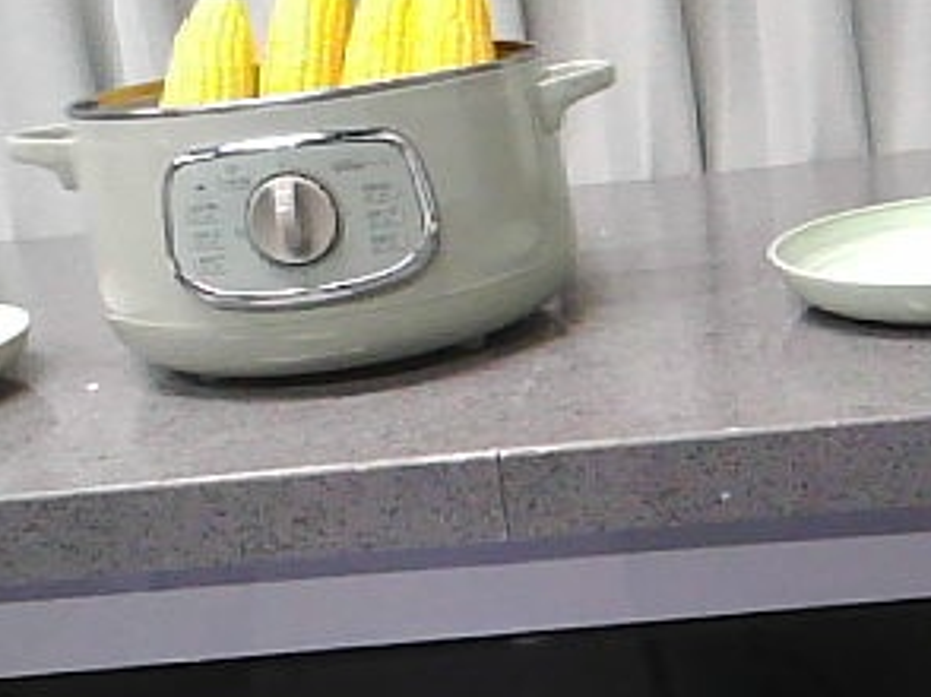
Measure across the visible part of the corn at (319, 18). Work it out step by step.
Real size ≈ 4.1 cm
Endpoints: (274, 11), (349, 24)
Size in pixels = √((349 − 274)² + (24 − 11)²) = 76 px
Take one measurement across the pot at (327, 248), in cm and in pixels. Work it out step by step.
Real size ≈ 12.2 cm
Endpoints: (310, 94), (340, 364)
Size in pixels = √((340 − 310)² + (364 − 94)²) = 272 px
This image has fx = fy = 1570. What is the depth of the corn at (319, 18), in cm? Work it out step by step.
Depth = focal length × real size ÷ size in pixels = 1570 × 4.1 ÷ 76 = 84.7 cm
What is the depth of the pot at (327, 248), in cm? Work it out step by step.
Depth = focal length × real size ÷ size in pixels = 1570 × 12.2 ÷ 272 = 70.4 cm
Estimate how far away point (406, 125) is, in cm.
70.8
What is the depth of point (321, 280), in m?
0.705
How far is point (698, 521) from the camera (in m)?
0.639
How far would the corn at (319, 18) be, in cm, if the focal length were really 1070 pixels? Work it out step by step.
Depth = focal length × real size ÷ size in pixels = 1070 × 4.1 ÷ 76 = 57.7 cm
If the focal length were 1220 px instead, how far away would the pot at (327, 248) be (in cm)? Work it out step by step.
Depth = focal length × real size ÷ size in pixels = 1220 × 12.2 ÷ 272 = 54.7 cm
